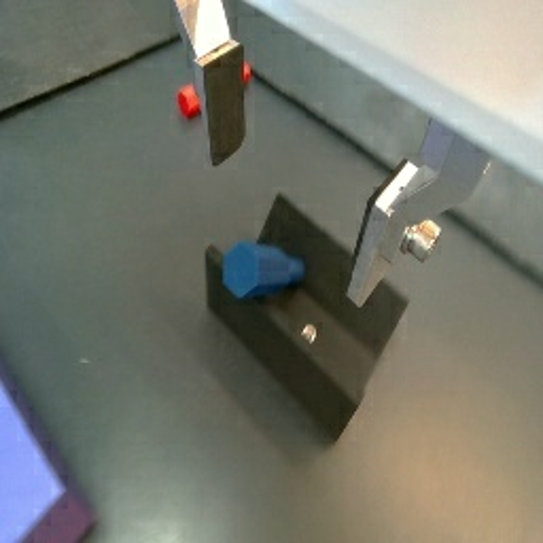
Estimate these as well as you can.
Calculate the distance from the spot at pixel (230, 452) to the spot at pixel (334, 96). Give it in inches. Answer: 12.5 in
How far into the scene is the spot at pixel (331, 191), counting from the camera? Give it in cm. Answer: 34.3 cm
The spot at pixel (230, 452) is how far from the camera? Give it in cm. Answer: 20.8 cm
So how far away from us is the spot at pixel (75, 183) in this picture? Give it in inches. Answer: 12.0 in
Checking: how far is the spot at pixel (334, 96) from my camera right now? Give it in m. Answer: 0.389 m
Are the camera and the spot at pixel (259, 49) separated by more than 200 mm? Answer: yes
